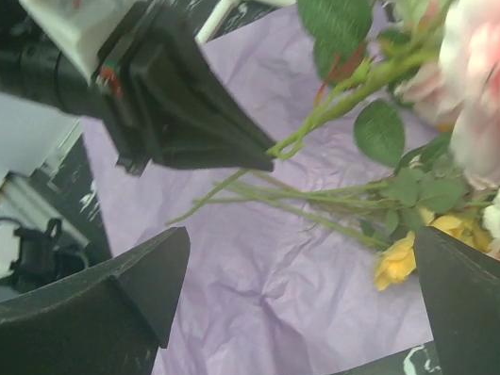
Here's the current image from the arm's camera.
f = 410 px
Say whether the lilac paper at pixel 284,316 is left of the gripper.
yes
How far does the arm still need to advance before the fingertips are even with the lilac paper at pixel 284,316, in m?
approx. 0.122 metres
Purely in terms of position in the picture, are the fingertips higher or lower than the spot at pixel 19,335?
higher
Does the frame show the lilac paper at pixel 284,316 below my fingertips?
yes
